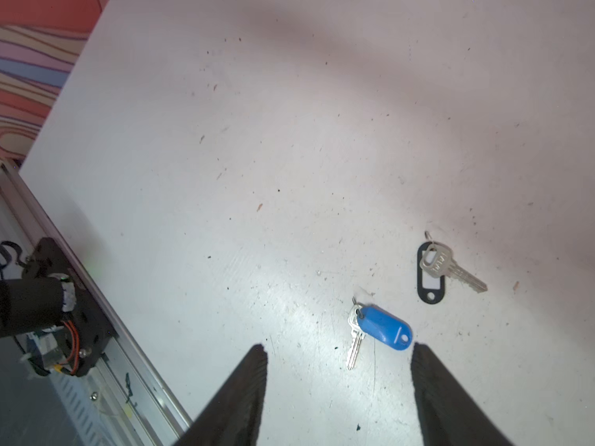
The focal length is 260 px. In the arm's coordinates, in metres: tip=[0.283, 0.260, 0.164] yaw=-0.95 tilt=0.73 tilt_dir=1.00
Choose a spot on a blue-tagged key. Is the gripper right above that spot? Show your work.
Blue-tagged key: pixel (380, 325)
Where the gripper would land: (386, 303)
Offset right in the image ≈ -0.004 m
Offset up in the image ≈ -0.017 m
Image right, in the arm's axes = (cos(yaw), sin(yaw)) = (cos(-0.95), sin(-0.95)) = (0.582, -0.813)
Image up, in the arm's axes = (-sin(yaw), cos(yaw)) = (0.813, 0.582)
Move = offset right × image right + offset up × image up = -0.004 × (0.582, -0.813) + (-0.017) × (0.813, 0.582) = (-0.016, -0.007) m
Goal = tip + move = (0.283, 0.260) + (-0.016, -0.007) = (0.267, 0.253) m
Distance to move = √((-0.016)² + (-0.007)²) = 0.017 m
Lined up (within 0.02 m)? 0.017 < 0.02, so yes
